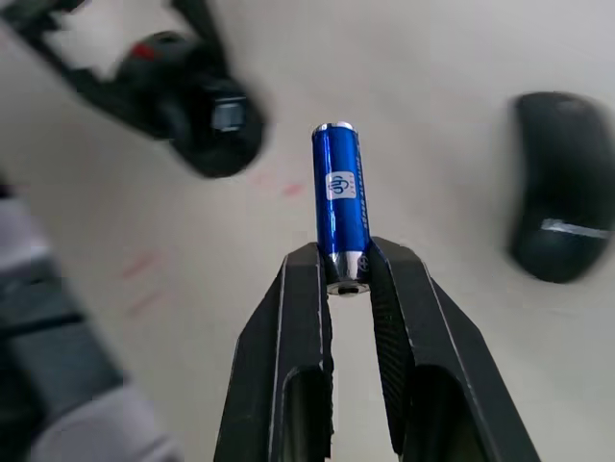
<question>Can you tell how far the battery is from the camera? Measure in centimetres. Leave out the unit.</question>
<answer>9.8</answer>
<question>Quick check: width of the battery? Measure in centimetres. Leave out the unit.</question>
<answer>1.3</answer>
